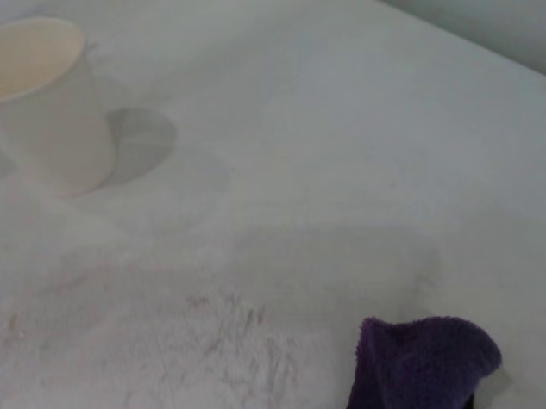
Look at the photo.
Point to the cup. (44, 100)
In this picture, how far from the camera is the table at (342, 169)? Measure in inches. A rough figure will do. Roughly 13 inches.
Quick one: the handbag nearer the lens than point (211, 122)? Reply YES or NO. No handbag in view.
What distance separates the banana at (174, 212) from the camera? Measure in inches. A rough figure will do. Not in frame.
